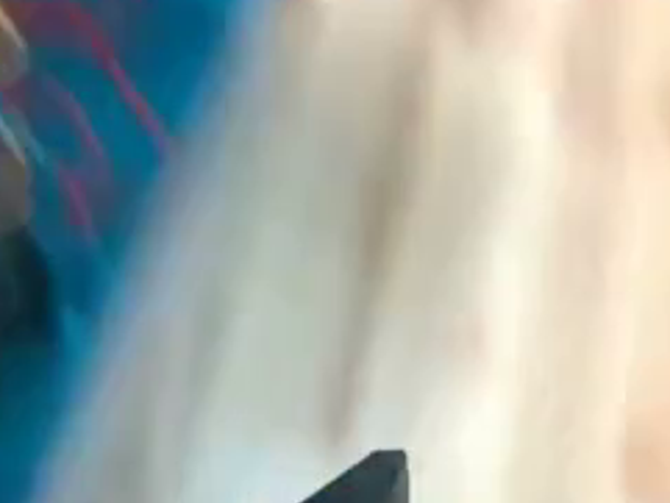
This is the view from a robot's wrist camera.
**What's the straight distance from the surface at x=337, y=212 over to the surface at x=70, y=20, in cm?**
Around 9.6 centimetres, point to point.

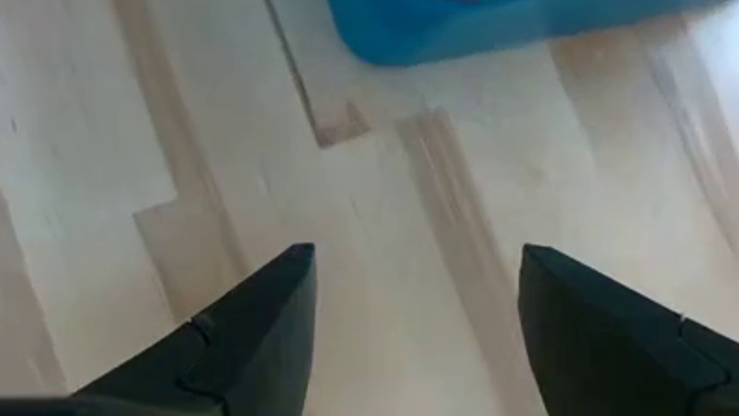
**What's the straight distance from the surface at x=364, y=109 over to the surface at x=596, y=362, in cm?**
Around 12.7 centimetres, point to point.

